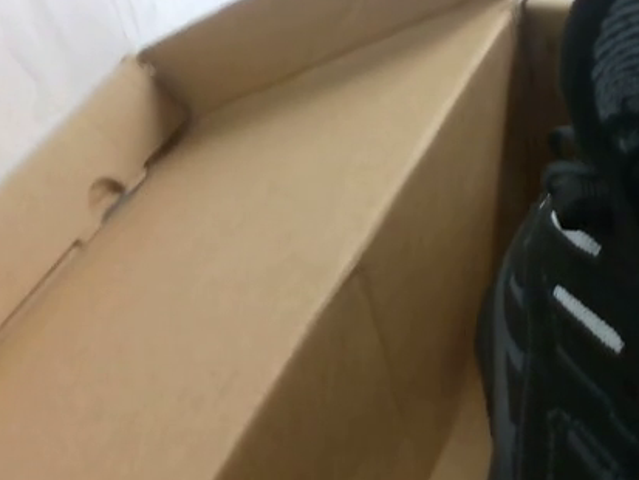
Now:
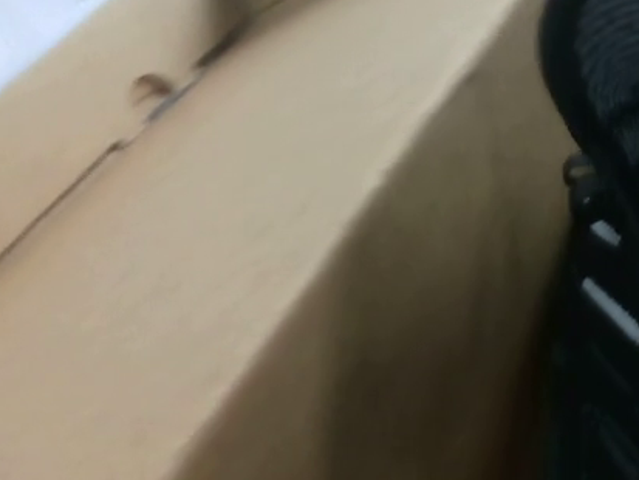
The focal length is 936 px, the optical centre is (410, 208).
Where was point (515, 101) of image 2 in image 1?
[398, 264]
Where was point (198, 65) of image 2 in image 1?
[147, 164]
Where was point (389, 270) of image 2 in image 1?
[293, 422]
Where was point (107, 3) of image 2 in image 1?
[68, 119]
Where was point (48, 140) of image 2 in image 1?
[19, 245]
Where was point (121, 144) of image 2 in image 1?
[81, 241]
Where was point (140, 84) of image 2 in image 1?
[96, 186]
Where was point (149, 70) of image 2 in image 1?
[104, 174]
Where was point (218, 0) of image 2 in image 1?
[165, 105]
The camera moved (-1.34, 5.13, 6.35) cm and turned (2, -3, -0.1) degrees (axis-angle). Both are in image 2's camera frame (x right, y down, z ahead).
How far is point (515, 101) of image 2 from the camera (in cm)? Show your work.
Same point in image 1: (398, 264)
Lens distortion: small
Without the rotation = (398, 264) rotated by (-2, 3, 0.1) degrees = (447, 297)
Shift in y = 297 − 101 = 196 px
Pixels from centre = 297 − 208 = 89 px
Depth = (focal length × move down − pixels from centre × move ahead) / shift = (936 × 5.13 − 89 × 6.35) / 196 = (4801.68 − 565.15) / 196 = 4236.53 / 196 = 21.6 cm
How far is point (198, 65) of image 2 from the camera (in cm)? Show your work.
Same point in image 1: (147, 164)
Lens distortion: small
Without the rotation = (147, 164) rotated by (-2, 3, 0.1) degrees = (199, 197)
Shift in y = 197 − 65 = 132 px
Pixels from centre = 197 − 208 = -11 px
Depth = (focal length × move down − pixels from centre × move ahead) / shift = (936 × 5.13 − (-11) × 6.35) / 132 = (4801.68 − (-69.85)) / 132 = 4871.53 / 132 = 36.9 cm
